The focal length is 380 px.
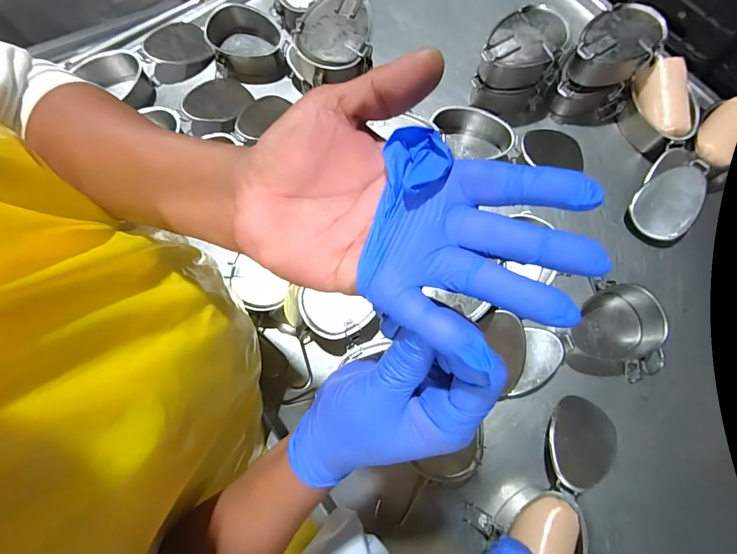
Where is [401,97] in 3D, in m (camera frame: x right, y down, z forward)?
(0.017, -0.092, 0.196)

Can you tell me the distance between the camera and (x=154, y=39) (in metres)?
0.795

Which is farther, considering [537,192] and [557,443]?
[557,443]

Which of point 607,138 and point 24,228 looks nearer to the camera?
point 24,228

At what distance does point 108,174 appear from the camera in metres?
0.277

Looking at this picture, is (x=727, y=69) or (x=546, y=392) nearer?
(x=546, y=392)

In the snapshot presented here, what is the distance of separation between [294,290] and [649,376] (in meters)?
0.636

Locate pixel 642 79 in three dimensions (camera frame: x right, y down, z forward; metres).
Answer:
(0.526, -0.378, 0.732)

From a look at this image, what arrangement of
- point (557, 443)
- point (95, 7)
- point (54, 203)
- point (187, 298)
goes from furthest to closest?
point (95, 7), point (557, 443), point (187, 298), point (54, 203)

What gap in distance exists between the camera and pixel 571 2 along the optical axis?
886 mm

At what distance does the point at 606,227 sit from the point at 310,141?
0.728 metres

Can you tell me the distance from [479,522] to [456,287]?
588mm

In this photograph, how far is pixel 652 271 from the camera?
28.29 inches

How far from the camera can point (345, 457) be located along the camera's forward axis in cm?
22.9

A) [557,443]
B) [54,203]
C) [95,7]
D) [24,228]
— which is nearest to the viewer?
[24,228]

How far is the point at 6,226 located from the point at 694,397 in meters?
0.900

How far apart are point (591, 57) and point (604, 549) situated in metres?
0.818

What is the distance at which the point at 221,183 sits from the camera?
229mm

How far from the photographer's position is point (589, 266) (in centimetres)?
18.2

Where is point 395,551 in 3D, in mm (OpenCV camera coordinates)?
(41, 417, 583)

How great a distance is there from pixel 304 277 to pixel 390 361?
0.066 meters

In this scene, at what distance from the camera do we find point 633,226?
2.382ft

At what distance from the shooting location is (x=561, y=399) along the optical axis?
664mm
